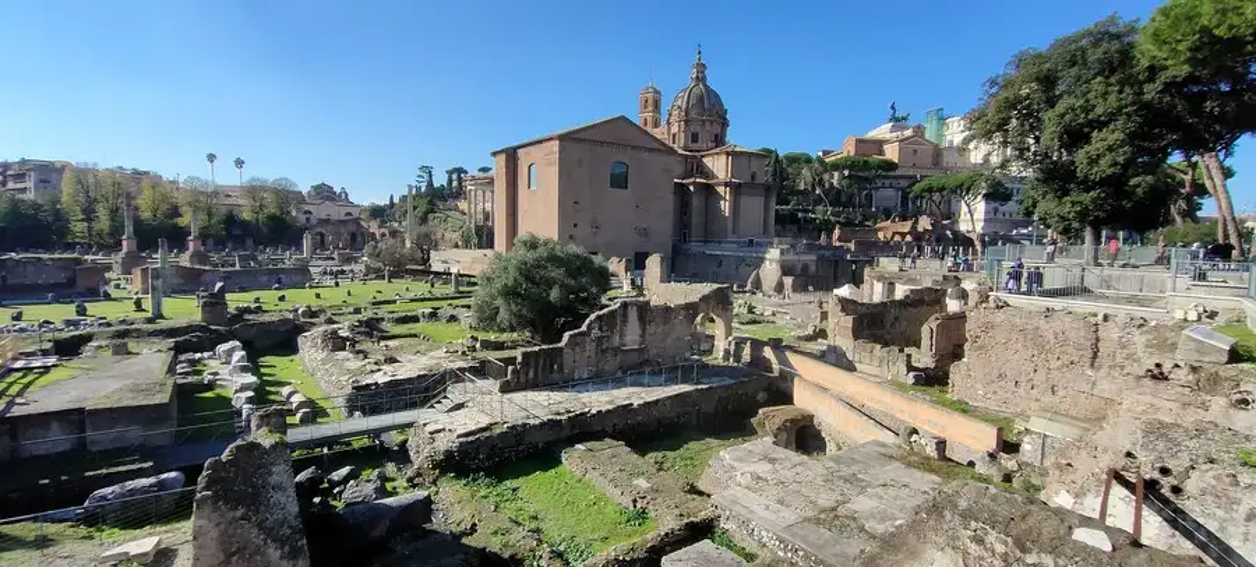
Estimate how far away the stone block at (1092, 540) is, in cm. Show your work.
Edges: (1072, 530), (1113, 546)
True size ≈ 28.0 cm
Size in the image = √((1113 − 1072)² + (546 − 530)²) = 44 px
Focal length ≈ 630 px
Depth = focal length × true size ÷ size in the image = 630 × 28.0 ÷ 44 = 400.9 cm
